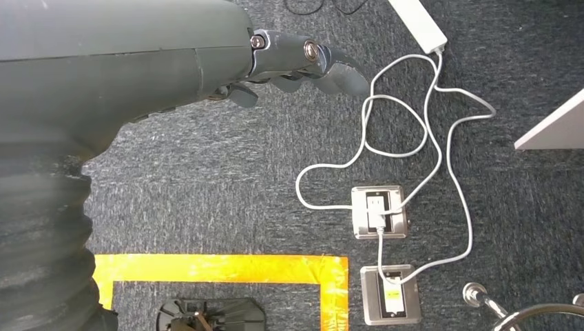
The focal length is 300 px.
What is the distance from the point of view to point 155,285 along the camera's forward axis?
71.4cm

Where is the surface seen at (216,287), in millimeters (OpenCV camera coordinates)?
(-179, 295, 701)

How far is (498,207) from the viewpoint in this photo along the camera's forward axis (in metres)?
0.735

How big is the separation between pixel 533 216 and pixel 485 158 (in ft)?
0.578

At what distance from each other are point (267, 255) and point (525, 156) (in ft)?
2.330

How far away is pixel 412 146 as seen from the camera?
77.2 centimetres

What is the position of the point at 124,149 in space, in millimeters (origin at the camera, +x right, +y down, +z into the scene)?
(-458, -36, 805)

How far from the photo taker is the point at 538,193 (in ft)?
2.426

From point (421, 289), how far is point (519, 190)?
0.358 metres

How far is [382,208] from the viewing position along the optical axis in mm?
720

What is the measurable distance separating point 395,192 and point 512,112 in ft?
1.343

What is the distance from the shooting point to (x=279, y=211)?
734 mm

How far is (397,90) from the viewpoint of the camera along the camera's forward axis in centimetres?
80.8

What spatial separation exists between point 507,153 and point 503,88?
7.53 inches

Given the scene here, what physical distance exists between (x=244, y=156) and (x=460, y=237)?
57.3 cm

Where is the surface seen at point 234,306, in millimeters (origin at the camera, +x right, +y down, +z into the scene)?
(-131, 324, 669)

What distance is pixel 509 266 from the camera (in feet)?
2.291

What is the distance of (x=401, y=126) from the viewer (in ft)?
2.572
